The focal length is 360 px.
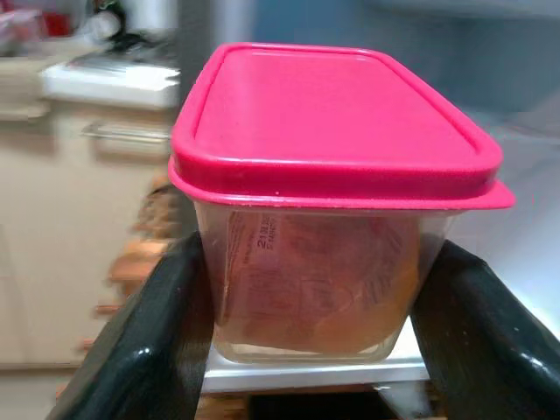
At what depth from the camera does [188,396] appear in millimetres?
69

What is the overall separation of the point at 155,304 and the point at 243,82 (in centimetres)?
6.5

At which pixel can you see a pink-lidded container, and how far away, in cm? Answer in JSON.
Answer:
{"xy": [328, 201], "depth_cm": 6.2}

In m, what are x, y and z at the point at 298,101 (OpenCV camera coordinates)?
(0.004, -0.028, 0.091)

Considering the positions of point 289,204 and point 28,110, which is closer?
point 289,204

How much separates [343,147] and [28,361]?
41.54 inches

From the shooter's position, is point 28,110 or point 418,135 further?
point 28,110

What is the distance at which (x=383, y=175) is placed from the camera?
2.38 inches

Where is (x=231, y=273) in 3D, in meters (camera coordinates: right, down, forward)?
(-0.012, 0.014, 0.082)

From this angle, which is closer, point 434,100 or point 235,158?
point 235,158

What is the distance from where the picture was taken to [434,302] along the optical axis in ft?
0.267

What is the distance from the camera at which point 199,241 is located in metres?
0.084

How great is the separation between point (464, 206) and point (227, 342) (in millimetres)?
71

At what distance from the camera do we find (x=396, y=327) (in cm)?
9.6

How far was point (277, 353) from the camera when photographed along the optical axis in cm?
10.2

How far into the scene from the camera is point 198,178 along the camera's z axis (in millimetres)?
62

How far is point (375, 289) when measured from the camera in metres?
0.087
